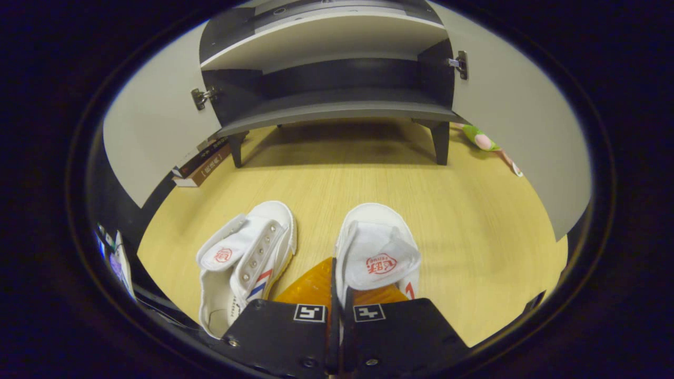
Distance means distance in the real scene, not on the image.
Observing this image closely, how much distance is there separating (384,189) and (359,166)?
3.14 inches

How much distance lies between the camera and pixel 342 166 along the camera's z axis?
1.041 feet

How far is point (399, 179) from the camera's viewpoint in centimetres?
27.4

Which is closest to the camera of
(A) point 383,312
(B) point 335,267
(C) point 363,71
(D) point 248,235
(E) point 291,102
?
(A) point 383,312

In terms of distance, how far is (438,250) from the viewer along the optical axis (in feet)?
0.561

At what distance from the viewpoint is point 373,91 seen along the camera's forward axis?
0.312 m

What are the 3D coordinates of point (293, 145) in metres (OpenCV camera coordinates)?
(-0.120, -0.144, 0.411)

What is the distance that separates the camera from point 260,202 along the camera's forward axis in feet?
0.891

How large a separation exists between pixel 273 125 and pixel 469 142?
19.62 inches

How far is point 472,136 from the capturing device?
30.4cm

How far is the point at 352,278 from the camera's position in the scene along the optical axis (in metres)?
0.104

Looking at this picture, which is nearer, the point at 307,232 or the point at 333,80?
the point at 307,232

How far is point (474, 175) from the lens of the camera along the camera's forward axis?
0.256 metres

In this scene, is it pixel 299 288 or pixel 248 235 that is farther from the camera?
pixel 248 235

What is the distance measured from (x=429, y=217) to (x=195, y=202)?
49.1 centimetres

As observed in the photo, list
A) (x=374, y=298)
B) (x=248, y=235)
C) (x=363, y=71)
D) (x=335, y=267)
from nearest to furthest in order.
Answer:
(x=374, y=298)
(x=335, y=267)
(x=248, y=235)
(x=363, y=71)

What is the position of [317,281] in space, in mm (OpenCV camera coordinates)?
(-15, 70, 103)

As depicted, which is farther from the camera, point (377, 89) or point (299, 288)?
point (377, 89)

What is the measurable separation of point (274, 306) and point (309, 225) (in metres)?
0.166

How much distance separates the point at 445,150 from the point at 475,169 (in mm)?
94

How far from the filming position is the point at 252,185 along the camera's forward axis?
12.22 inches

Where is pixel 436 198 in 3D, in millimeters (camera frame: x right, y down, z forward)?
(153, 8, 232)

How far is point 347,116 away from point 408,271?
23.4 cm
